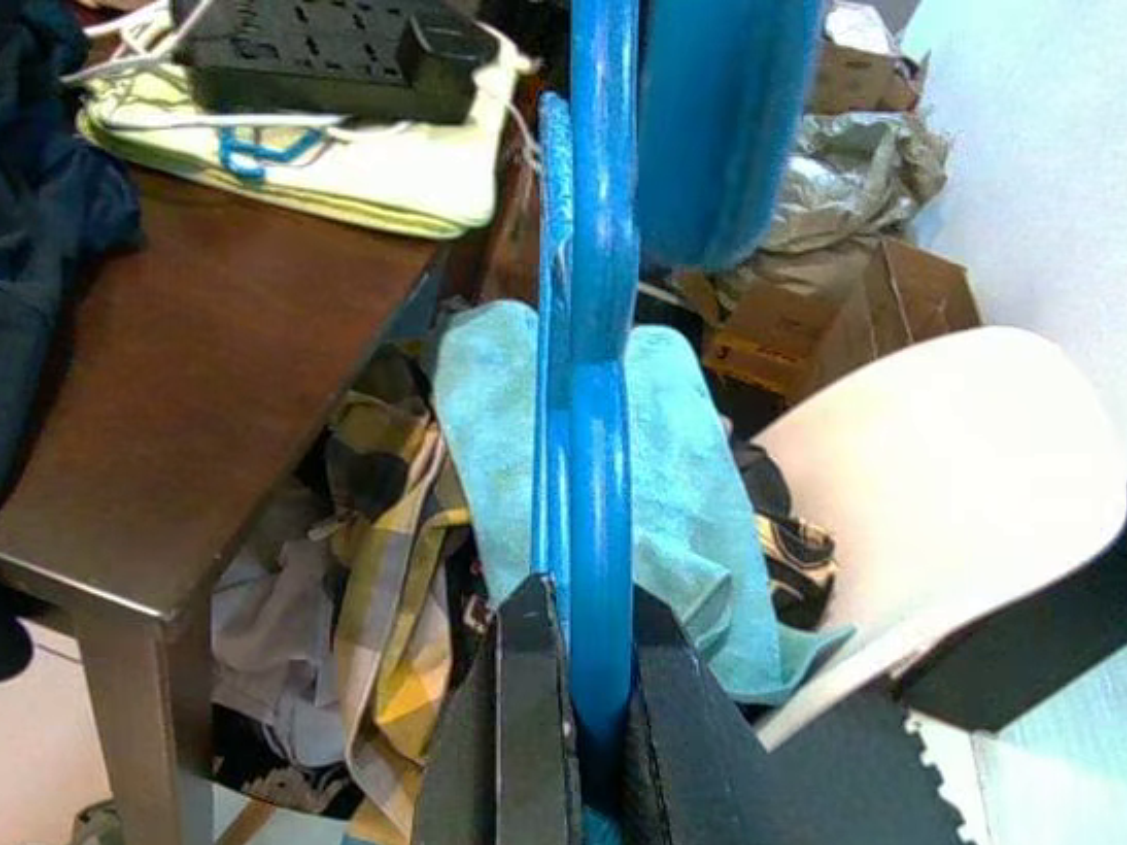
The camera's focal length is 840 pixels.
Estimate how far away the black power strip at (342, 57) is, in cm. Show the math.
Real size: about 19.0 cm
Edge pixels: (180, 51), (485, 63)
Size in the image = sqrt((485 - 180)^2 + (63 - 51)^2) = 305 px
Depth = focal length * real size / size in the image = 840 * 19.0 / 305 = 52.3 cm
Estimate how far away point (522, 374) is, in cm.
52.1
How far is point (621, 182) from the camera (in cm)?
7.9
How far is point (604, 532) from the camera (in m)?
0.08
